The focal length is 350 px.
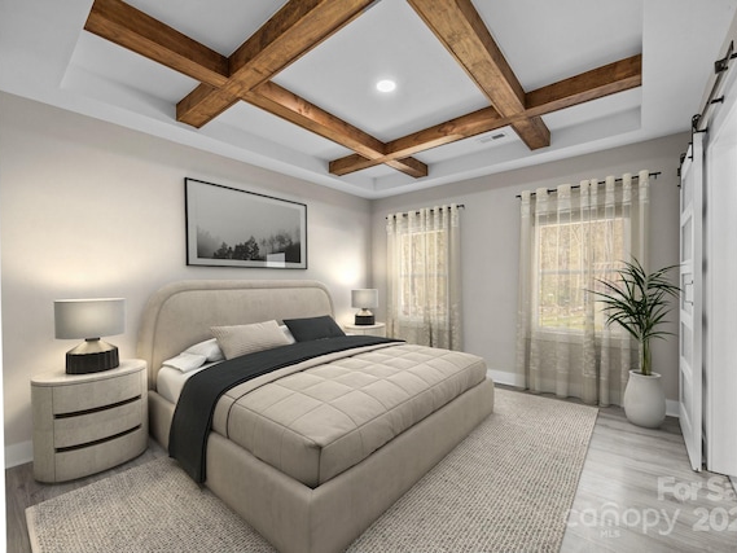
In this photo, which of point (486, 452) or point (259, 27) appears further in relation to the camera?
point (486, 452)

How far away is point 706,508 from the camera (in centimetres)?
184

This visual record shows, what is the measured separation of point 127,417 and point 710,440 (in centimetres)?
372

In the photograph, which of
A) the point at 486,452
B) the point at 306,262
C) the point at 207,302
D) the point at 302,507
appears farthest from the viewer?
the point at 306,262

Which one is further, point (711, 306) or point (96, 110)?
point (96, 110)

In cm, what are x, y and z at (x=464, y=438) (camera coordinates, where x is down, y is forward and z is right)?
(123, 265, 73)

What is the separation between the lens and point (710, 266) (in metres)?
2.10

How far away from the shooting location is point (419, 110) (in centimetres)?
305

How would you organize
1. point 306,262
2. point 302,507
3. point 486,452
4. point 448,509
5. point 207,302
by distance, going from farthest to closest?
point 306,262
point 207,302
point 486,452
point 448,509
point 302,507

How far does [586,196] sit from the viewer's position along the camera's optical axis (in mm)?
3440

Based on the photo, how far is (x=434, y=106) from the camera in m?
2.98

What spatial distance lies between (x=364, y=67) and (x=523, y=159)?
2094mm

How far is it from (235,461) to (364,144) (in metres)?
2.84

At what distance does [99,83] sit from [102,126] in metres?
0.41

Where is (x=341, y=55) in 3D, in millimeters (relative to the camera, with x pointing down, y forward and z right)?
(-1443, 2290, -174)

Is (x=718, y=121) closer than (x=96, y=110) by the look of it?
Yes

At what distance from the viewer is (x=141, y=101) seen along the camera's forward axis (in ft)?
8.96

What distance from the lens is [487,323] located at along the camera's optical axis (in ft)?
13.9

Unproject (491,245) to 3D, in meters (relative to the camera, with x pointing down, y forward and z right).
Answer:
(-0.37, 4.17, 1.48)

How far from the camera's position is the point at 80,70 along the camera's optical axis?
2.44 m

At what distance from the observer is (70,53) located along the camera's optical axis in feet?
6.66

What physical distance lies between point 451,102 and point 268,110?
148cm

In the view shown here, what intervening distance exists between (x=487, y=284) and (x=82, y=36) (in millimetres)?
4068
